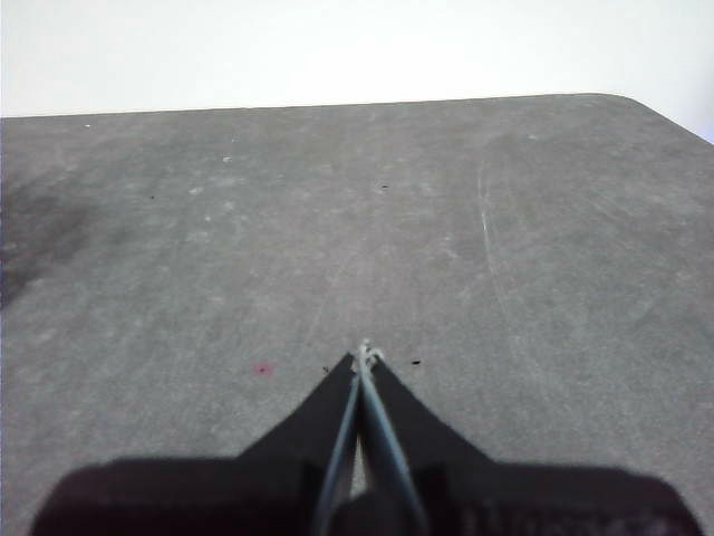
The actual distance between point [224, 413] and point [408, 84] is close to 57.7 cm.
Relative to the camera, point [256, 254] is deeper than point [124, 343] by 8.3 cm.
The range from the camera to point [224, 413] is 26.3 cm.
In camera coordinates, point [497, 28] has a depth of 67.6 cm.
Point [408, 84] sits 71.3 cm from the camera.
